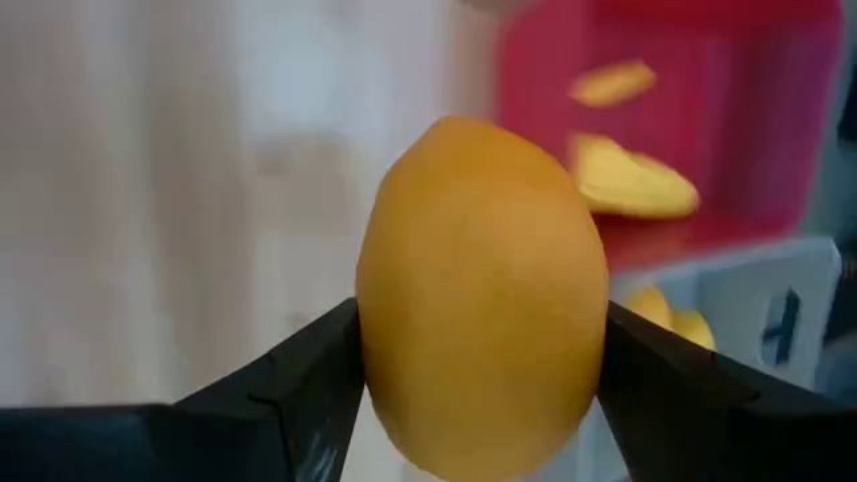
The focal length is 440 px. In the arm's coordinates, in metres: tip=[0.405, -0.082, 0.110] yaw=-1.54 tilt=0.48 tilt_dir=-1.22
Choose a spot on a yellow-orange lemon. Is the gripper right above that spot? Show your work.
Yellow-orange lemon: at (482, 295)
Where the gripper would land: (476, 317)
Gap right in the picture ≈ -0.014 m
Gap up in the picture ≈ 0.015 m
Picture right, in the arm's axes = (cos(yaw), sin(yaw)) = (cos(-1.54), sin(-1.54)) = (0.031, -1.000)
Picture up, in the arm's axes = (-sin(yaw), cos(yaw)) = (1.000, 0.031)
Move = gap right × picture right + gap up × picture up = -0.014 × (0.031, -1.000) + 0.015 × (1.000, 0.031) = (0.015, 0.014) m
Goal = tip + move = (0.405, -0.082) + (0.015, 0.014) = (0.420, -0.068) m
Distance to move = √(0.015² + 0.014²) = 0.021 m
Lined up (within 0.02 m)? 0.021 ≥ 0.02, so no
